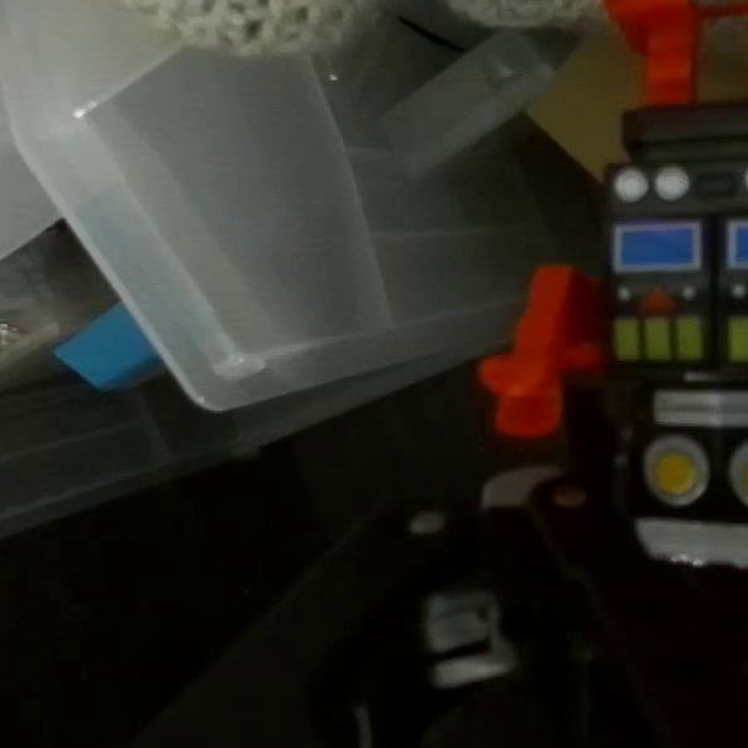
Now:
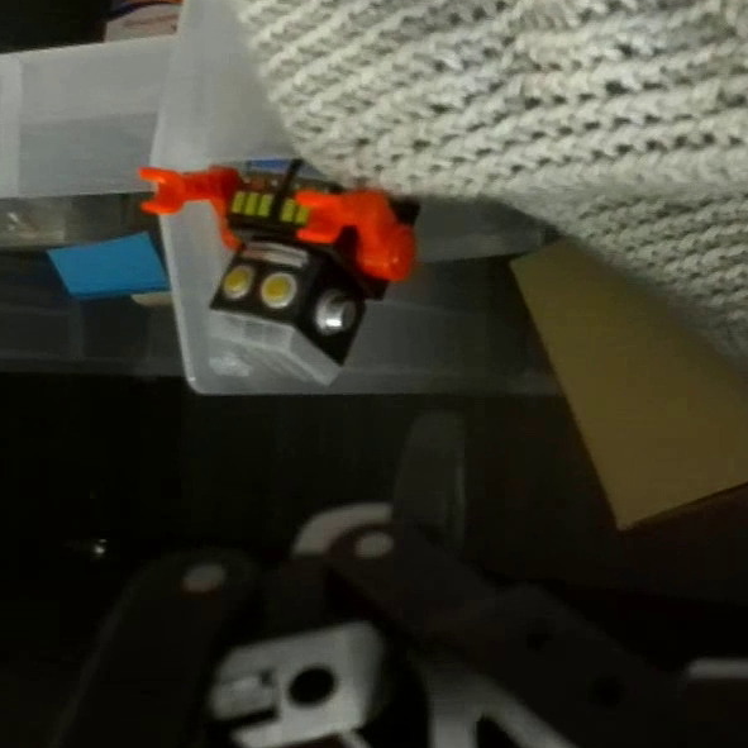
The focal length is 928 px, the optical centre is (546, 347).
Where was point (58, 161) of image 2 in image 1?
out of view
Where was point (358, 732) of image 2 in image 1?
on the gripper
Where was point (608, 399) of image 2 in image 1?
hidden
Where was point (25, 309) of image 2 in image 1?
[91, 432]
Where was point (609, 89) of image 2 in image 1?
out of view
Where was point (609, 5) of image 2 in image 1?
out of view
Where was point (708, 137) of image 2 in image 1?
out of view
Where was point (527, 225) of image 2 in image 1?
[526, 61]
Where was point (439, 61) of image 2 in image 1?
out of view
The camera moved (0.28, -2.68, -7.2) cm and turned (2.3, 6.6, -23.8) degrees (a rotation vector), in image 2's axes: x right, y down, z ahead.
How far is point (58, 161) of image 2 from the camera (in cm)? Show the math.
In image 1: out of view, so can't triangulate
Depth ~ 30.9 cm
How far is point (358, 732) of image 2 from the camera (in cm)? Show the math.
In image 1: it moves with the camera, so can't triangulate
Depth ~ 11.4 cm
